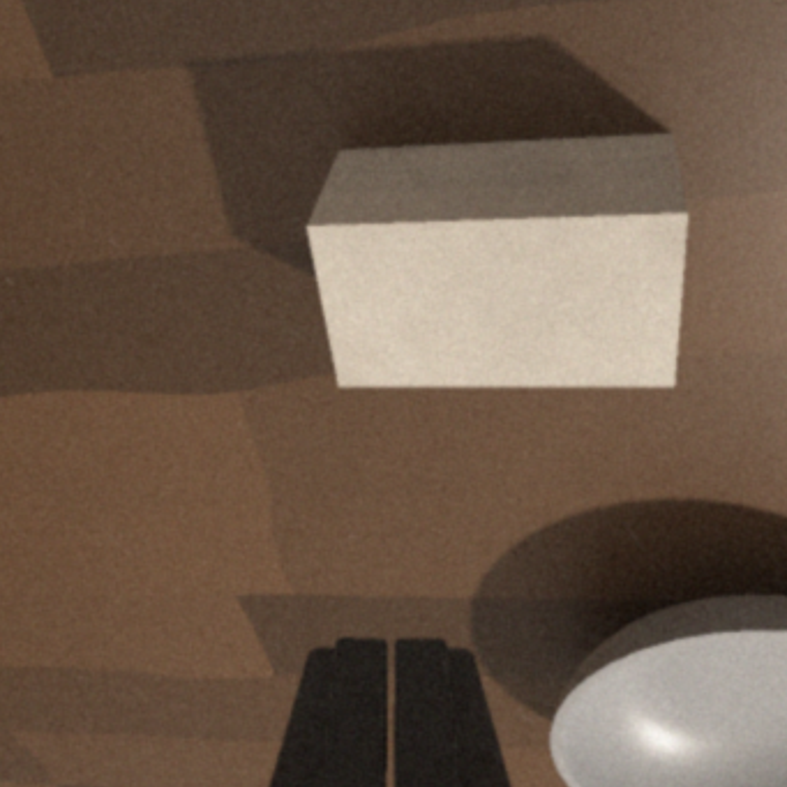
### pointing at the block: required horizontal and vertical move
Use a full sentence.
Before approaching the block, the arm must first move 20 mm right and 39 mm up.

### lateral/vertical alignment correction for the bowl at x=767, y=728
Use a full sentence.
To line the gripper up with the bowl, it should move 114 mm right and 116 mm down.

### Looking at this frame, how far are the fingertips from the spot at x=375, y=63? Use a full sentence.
The gap between the jaw tips and the spot at x=375, y=63 is about 120 mm.

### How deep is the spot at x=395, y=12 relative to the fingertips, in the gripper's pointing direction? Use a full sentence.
The forward offset of the spot at x=395, y=12 from the gripper's fingertips along the gripper's pointing direction is 90 mm.

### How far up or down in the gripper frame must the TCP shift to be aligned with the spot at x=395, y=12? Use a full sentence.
Viewed through the wrist-mounted camera, the spot at x=395, y=12 is displaced vertically from the gripper's boresight by 83 mm up.

